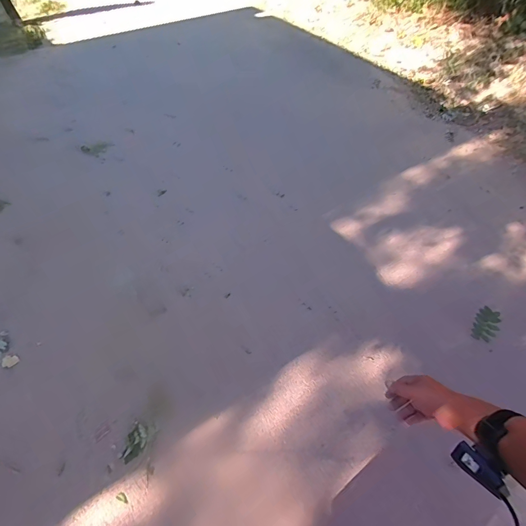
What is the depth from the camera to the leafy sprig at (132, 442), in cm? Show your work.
Opposite edges: (140, 422), (126, 464)
Actual span parallel to the image plane ≈ 17.0 cm
Span in pixels = √((140 − 126)² + (464 − 422)²) = 44 px
Focal length ≈ 330 px
Distance from the camera = focal length × actual span / span in pixels = 330 × 17.0 / 44 = 127.5 cm
